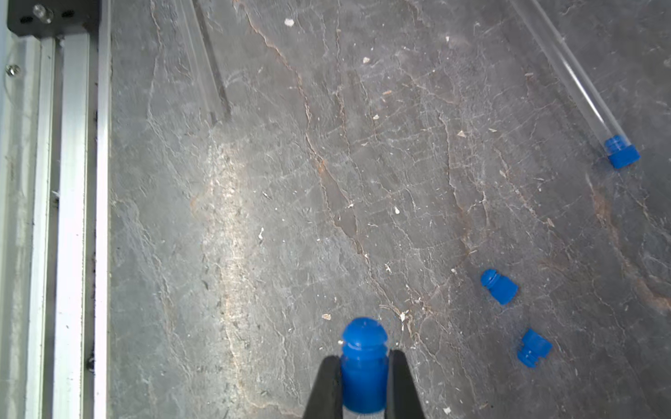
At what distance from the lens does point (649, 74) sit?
0.229m

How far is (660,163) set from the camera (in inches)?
8.61

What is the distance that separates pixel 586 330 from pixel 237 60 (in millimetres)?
327

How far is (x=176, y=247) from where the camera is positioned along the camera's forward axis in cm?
24.2

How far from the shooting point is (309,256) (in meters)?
0.232

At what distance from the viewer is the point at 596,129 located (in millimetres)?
225

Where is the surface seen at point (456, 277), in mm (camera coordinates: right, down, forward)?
(89, 46, 220)

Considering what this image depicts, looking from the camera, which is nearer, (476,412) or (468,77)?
(476,412)

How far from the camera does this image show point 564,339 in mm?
208

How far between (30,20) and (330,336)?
0.344 m

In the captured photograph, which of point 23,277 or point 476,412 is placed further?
point 23,277

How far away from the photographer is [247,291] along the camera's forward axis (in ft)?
0.763

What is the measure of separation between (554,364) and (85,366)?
335mm

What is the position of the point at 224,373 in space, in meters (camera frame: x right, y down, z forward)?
(-0.078, 0.108, 0.226)

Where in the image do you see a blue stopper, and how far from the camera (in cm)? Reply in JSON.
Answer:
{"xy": [364, 368], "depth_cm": 8.7}

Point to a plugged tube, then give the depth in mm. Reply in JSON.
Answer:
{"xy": [570, 67], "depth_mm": 234}

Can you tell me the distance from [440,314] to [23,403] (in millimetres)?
304

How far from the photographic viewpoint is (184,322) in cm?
23.4

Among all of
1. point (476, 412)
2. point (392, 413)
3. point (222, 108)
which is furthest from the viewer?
point (222, 108)
